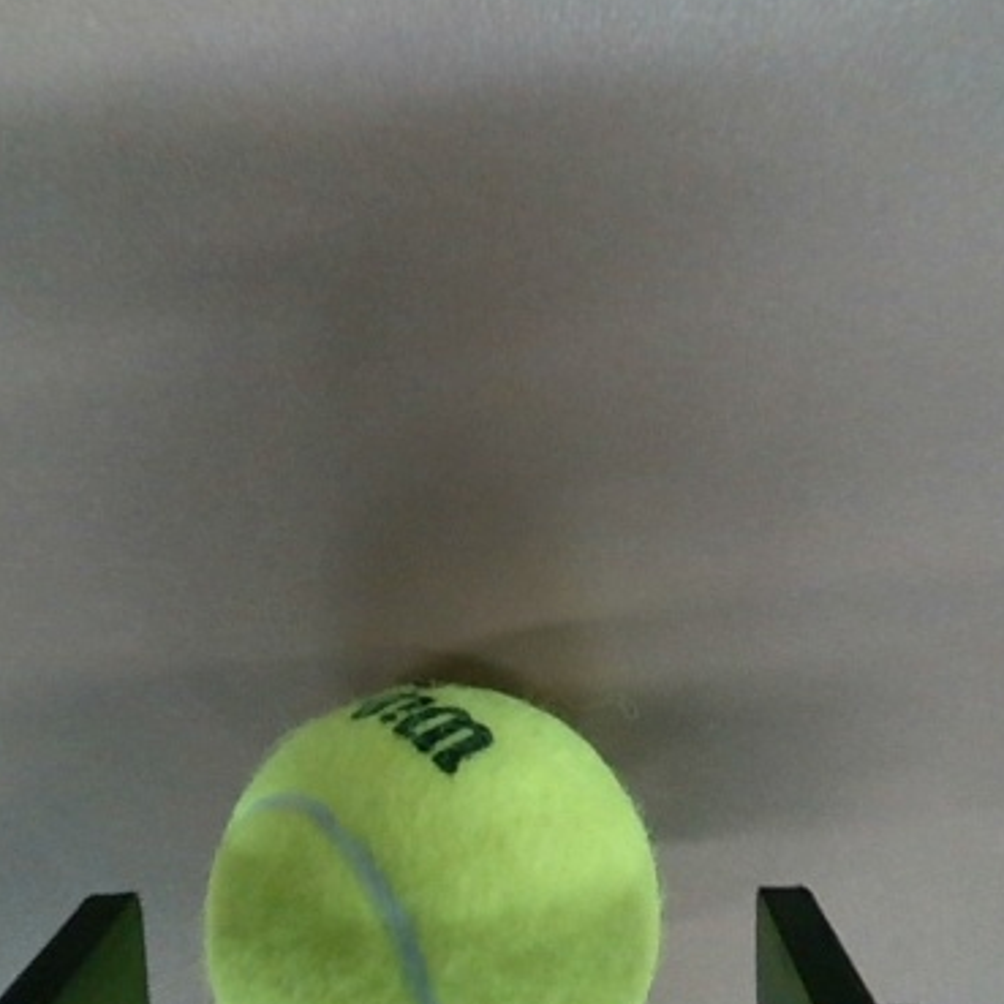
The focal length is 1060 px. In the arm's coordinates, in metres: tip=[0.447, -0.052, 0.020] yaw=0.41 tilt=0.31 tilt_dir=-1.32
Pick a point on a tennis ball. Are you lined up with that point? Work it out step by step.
Tennis ball: at (433, 901)
Where the gripper would land: (451, 910)
Offset right in the picture ≈ 0.002 m
Offset up in the picture ≈ 0.029 m
Picture right, in the arm's axes = (cos(yaw), sin(yaw)) = (cos(0.41), sin(0.41)) = (0.917, 0.399)
Picture up, in the arm's axes = (-sin(yaw), cos(yaw)) = (-0.399, 0.917)
Move = offset right × picture right + offset up × picture up = 0.002 × (0.917, 0.399) + 0.029 × (-0.399, 0.917) = (-0.010, 0.027) m
Goal = tip + move = (0.447, -0.052) + (-0.010, 0.027) = (0.437, -0.025) m
Distance to move = √((-0.010)² + 0.027²) = 0.029 m
Lined up (within 0.02 m)? 0.029 ≥ 0.02, so no
